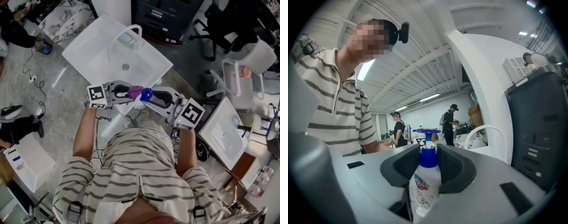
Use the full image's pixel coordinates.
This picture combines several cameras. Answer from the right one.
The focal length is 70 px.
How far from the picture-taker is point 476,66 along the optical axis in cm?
56.2

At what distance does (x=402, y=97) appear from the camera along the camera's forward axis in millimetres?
3616

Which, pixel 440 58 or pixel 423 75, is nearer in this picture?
pixel 440 58

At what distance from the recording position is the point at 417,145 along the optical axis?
0.10 meters

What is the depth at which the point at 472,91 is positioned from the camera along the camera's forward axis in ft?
6.83

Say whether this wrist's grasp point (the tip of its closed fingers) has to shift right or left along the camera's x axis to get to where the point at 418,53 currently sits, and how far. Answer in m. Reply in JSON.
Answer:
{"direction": "left", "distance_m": 0.240}

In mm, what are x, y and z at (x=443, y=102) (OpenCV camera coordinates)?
(947, -566, 3990)

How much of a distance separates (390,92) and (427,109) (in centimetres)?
246.4

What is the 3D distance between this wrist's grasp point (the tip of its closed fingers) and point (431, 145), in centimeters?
1.4

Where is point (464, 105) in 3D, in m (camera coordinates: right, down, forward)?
(2.047, -0.296, 3.449)

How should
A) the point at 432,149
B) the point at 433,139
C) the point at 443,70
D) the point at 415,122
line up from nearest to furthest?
1. the point at 432,149
2. the point at 443,70
3. the point at 433,139
4. the point at 415,122

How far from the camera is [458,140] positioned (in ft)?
3.43

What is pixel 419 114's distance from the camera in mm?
4607

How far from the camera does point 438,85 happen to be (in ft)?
9.95

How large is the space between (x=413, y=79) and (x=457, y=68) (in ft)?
5.31

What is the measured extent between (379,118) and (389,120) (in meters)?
0.75

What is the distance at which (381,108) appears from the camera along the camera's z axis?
379.2cm

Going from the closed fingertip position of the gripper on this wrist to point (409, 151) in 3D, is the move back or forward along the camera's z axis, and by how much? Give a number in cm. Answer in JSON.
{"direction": "back", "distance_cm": 3.0}

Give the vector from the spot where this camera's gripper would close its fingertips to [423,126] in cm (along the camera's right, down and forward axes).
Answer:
(-28.2, 98.0, 427.7)

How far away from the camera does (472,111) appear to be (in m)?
1.50

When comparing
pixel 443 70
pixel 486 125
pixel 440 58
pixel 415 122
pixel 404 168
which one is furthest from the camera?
pixel 415 122

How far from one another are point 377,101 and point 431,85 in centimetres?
308.0

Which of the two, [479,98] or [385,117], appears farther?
[385,117]

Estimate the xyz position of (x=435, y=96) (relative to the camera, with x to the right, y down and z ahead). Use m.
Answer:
(0.418, -0.806, 3.413)

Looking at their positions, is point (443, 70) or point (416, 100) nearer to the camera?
point (443, 70)

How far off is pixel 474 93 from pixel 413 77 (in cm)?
226.5

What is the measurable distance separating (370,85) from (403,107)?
8.166 feet
